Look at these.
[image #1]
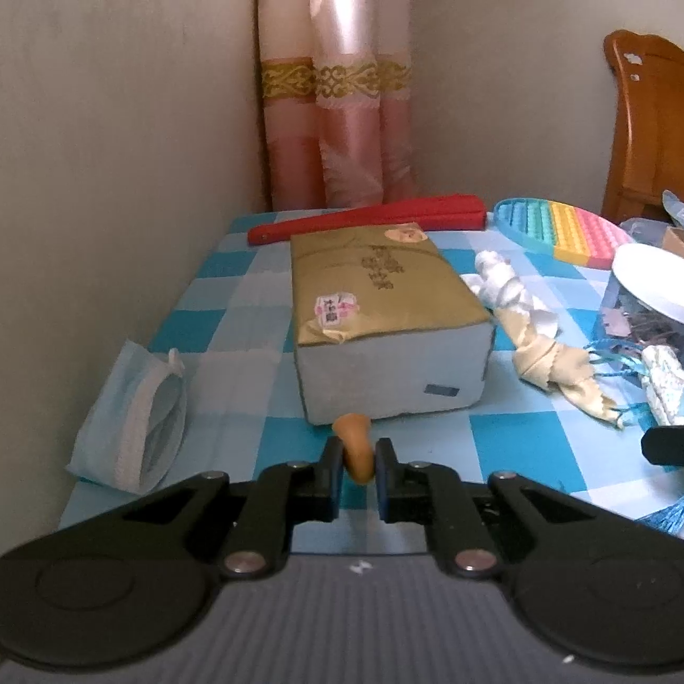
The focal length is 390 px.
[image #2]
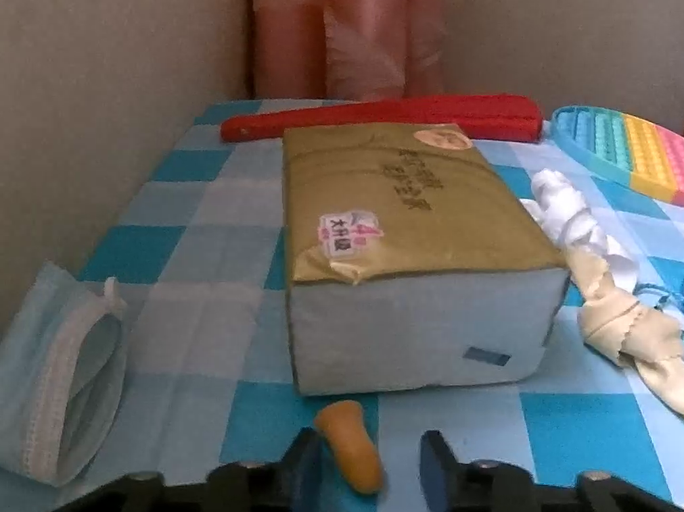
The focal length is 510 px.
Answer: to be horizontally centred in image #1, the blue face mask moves right.
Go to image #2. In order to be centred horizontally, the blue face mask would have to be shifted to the right.
